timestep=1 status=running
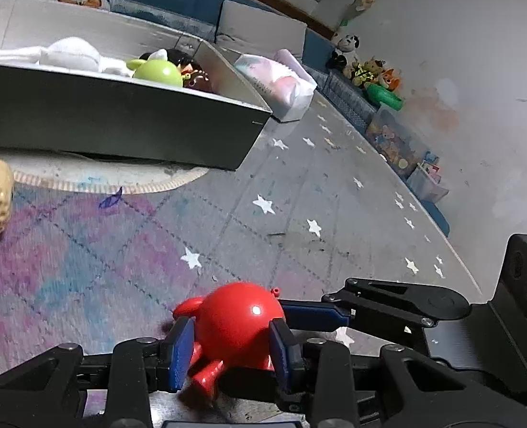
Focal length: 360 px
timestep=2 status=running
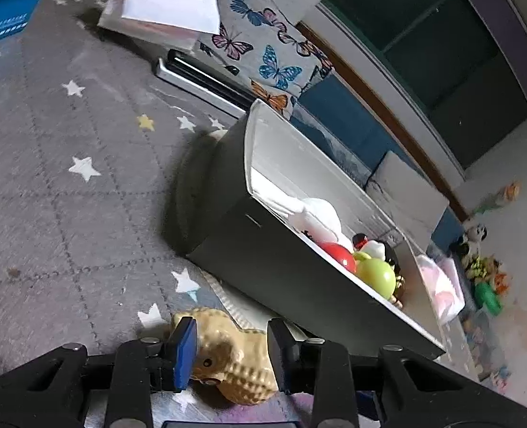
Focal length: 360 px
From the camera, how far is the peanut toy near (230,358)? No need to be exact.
Its depth is about 16 centimeters.
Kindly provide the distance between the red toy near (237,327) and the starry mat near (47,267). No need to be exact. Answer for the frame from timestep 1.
Roughly 11 centimeters in a straight line.
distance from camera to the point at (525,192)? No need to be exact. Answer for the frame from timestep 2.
Roughly 229 centimeters from the viewpoint.
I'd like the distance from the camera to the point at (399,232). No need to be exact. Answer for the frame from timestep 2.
Estimated at 46 centimeters.
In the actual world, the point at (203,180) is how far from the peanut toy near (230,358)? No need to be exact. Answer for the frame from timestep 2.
Estimated: 20 centimeters.
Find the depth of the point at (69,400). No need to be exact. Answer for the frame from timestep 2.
It's about 6 centimeters away.
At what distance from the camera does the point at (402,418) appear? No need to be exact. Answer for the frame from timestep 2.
Depth: 6 centimeters.
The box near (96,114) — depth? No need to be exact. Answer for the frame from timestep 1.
It's about 23 centimeters away.
